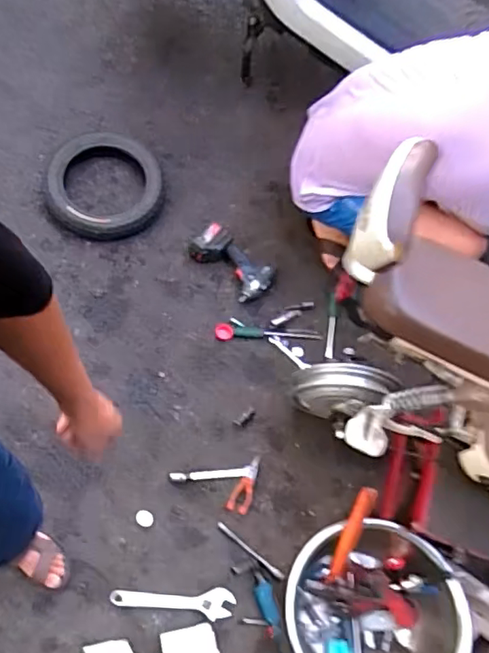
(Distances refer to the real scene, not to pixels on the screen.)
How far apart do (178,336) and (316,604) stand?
76.2cm

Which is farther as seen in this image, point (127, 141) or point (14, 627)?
point (127, 141)

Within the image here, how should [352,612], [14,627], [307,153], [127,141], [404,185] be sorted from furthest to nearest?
[127,141] > [307,153] > [352,612] > [14,627] > [404,185]

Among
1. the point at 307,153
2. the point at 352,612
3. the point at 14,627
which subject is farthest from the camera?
the point at 307,153

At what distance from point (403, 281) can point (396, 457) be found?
1.744ft

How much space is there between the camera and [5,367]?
1344 millimetres

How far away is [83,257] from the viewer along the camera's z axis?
4.937ft

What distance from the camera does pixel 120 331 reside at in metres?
1.460

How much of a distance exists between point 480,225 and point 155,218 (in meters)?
0.821

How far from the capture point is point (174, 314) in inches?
59.13

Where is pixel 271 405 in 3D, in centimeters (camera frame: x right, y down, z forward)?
(6.3, 21.6, 143.8)

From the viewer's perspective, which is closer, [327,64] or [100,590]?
[100,590]

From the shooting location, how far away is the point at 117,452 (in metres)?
1.313

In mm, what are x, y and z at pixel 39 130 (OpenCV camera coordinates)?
(-610, -563, 1592)

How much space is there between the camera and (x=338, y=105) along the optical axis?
138.4cm

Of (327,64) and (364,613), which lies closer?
(364,613)

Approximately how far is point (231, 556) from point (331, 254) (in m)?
0.887

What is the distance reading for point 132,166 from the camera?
1607 millimetres

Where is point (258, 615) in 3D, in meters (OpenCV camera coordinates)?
(0.031, 0.691, 1.222)

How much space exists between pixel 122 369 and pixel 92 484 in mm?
312

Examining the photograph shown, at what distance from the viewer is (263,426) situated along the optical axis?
142.0 centimetres

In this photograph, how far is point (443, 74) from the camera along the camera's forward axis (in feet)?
4.103

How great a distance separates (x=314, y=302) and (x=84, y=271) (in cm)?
65.3
